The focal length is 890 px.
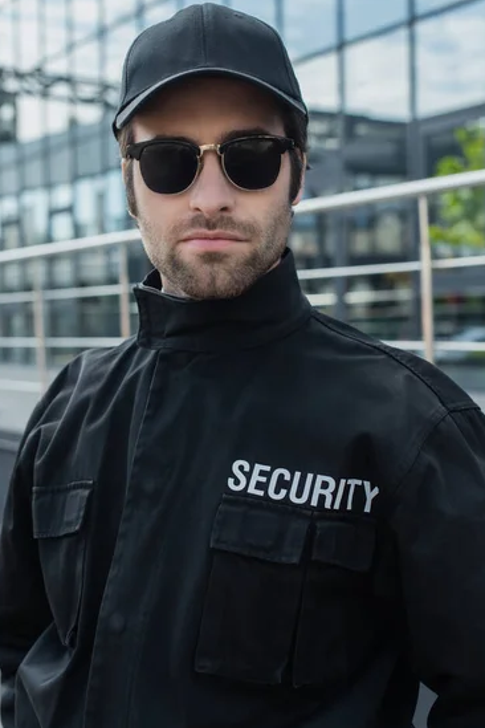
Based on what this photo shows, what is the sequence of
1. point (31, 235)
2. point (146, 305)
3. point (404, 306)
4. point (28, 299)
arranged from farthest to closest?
point (31, 235), point (404, 306), point (28, 299), point (146, 305)

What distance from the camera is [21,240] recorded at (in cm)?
1699

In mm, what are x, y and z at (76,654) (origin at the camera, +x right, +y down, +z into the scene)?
(-239, 417, 1285)

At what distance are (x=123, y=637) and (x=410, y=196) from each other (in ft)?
5.39

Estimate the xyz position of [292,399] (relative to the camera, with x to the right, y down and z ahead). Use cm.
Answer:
(7, 5, 123)

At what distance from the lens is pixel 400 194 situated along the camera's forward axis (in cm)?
244

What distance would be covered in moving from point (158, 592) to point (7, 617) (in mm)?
509

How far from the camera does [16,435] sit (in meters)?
4.10

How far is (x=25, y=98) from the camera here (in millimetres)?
16774

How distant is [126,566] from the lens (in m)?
1.22

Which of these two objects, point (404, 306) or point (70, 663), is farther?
point (404, 306)

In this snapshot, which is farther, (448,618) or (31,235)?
(31,235)

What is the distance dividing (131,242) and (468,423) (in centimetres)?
247

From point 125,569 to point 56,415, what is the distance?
1.25ft

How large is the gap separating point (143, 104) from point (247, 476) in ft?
1.74

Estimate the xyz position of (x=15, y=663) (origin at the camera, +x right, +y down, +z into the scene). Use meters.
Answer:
(-0.41, 0.54, 1.60)

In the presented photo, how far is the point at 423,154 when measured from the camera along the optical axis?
9457 millimetres

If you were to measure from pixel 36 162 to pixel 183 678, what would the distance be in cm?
1638

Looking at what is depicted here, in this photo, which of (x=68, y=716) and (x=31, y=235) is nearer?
(x=68, y=716)

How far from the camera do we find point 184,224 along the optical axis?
1240 mm

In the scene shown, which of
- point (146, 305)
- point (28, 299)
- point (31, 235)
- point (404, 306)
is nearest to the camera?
point (146, 305)

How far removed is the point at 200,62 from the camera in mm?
1210

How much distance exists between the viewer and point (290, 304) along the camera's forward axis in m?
1.28
